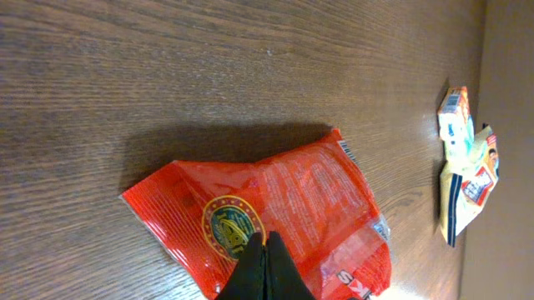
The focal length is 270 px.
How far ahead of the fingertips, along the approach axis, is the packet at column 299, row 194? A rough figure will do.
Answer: approximately 4 centimetres
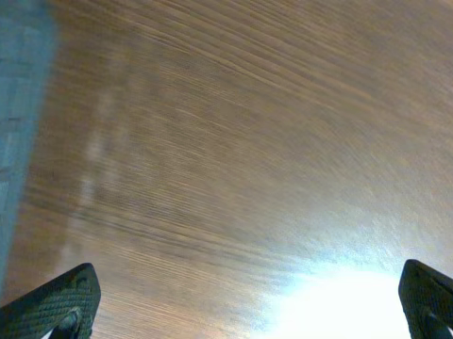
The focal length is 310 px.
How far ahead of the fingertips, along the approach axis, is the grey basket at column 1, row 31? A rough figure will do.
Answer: approximately 11 centimetres
